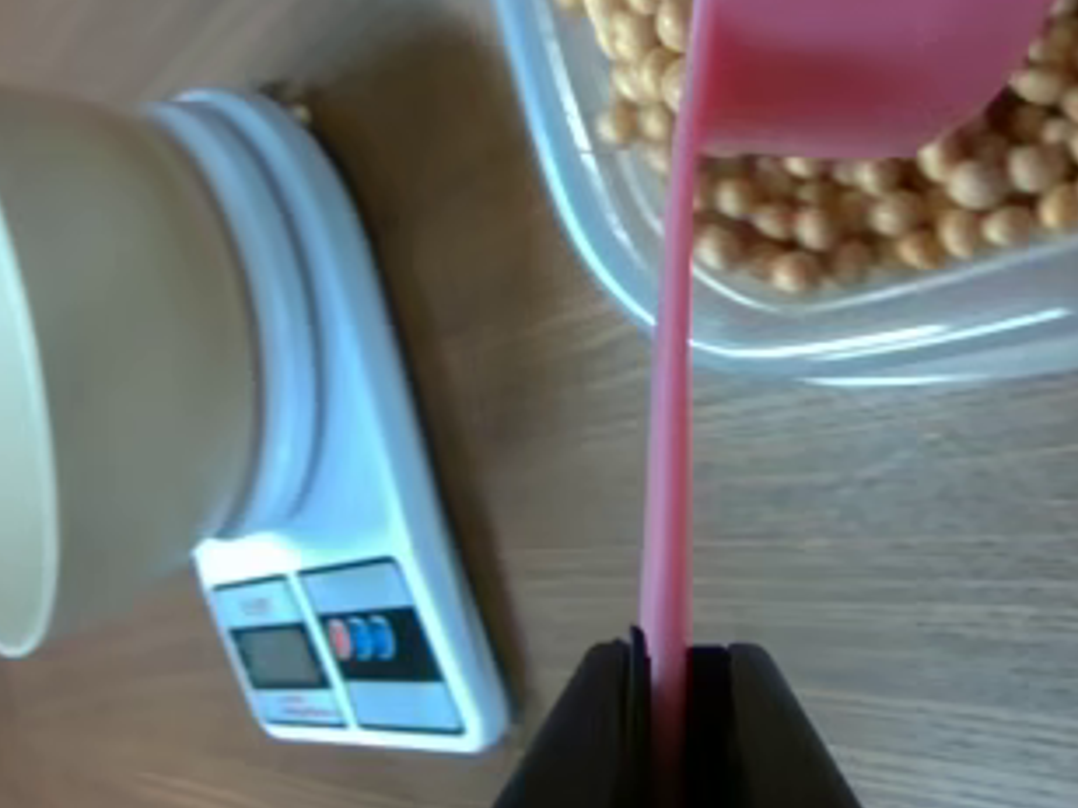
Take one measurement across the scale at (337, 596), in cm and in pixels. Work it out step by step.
Actual span ≈ 21.0 cm
Edges: (186, 94), (386, 747)
Span in the image = √((386 − 186)² + (747 − 94)²) = 683 px
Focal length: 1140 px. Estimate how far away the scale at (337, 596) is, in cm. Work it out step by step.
Distance = focal length × actual span ÷ span in the image = 1140 × 21.0 ÷ 683 = 35.1 cm
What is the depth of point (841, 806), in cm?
6.6
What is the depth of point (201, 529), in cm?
32.0
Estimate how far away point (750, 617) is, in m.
0.255
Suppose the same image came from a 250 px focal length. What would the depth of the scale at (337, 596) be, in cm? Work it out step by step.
Distance = focal length × actual span ÷ span in the image = 250 × 21.0 ÷ 683 = 7.7 cm
